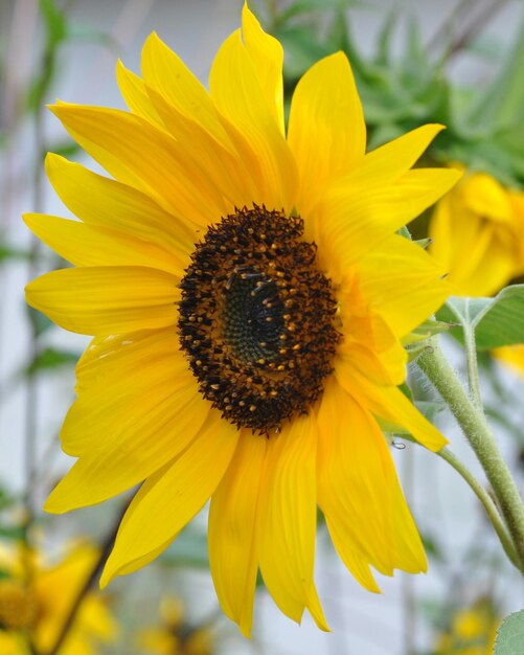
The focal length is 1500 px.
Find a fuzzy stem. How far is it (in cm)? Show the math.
Pixel: (472, 362)
Opposite edges: (466, 305), (477, 410)
Size in pixels = √((477 - 466)² + (410 - 305)²) = 106 px
Physical size ≈ 2.9 cm
Distance from the camera = focal length × physical size / size in pixels = 1500 × 2.9 / 106 = 41.0 cm
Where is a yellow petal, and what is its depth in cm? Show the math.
Pixel: (291, 520)
Opposite edges: (293, 420), (293, 618)
Size in pixels = 618 - 420 = 198 px
Physical size ≈ 5.3 cm
Distance from the camera = focal length × physical size / size in pixels = 1500 × 5.3 / 198 = 40.2 cm
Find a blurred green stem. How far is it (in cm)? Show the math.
Pixel: (90, 580)
Opposite edges: (52, 653), (130, 498)
Size in pixels = √((130 - 52)² + (653 - 498)²) = 174 px
Physical size ≈ 6.2 cm
Distance from the camera = focal length × physical size / size in pixels = 1500 × 6.2 / 174 = 53.4 cm
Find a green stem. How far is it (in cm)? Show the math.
Pixel: (484, 502)
Opposite edges: (448, 448), (520, 568)
Size in pixels = √((520 - 448)² + (568 - 448)²) = 140 px
Physical size ≈ 3.7 cm
Distance from the camera = focal length × physical size / size in pixels = 1500 × 3.7 / 140 = 39.6 cm
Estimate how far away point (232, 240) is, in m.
0.449
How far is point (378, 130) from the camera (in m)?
0.582
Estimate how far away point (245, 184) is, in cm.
44.0
